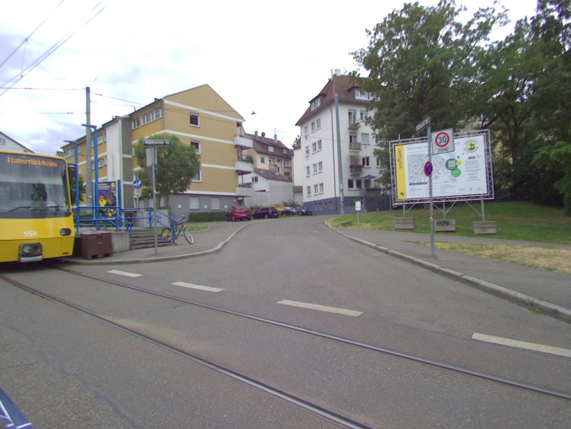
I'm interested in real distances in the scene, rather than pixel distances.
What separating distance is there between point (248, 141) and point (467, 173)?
26.9 meters

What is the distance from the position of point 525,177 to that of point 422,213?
27.3ft

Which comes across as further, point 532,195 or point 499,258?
point 532,195

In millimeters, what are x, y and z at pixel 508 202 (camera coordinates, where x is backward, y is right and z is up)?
(-30230, 18538, 971)

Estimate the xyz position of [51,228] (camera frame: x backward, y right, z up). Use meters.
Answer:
(-10.57, -6.87, -0.39)

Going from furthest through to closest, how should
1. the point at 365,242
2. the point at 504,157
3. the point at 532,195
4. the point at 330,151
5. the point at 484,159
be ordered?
the point at 330,151 > the point at 504,157 > the point at 532,195 > the point at 484,159 > the point at 365,242

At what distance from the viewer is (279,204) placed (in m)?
56.1

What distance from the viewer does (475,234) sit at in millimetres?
18884

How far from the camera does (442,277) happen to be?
7.94 m

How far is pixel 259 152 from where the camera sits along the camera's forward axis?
69.8 metres

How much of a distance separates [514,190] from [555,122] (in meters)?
6.38

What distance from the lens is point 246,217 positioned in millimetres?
33855

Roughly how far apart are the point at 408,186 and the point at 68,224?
16761 mm

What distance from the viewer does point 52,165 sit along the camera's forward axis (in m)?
11.1

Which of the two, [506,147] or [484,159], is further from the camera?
[506,147]

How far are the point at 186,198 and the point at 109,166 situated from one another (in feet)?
32.1

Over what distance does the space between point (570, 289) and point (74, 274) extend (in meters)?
11.1

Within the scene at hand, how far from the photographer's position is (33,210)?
10.3 metres

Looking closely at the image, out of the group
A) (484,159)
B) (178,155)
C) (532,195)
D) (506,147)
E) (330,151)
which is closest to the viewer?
(484,159)

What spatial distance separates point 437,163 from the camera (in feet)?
65.7

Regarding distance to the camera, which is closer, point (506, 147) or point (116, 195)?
point (116, 195)

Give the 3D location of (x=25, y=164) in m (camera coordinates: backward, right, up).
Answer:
(-10.59, -7.70, 1.43)

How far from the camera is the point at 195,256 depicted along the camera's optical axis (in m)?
11.9
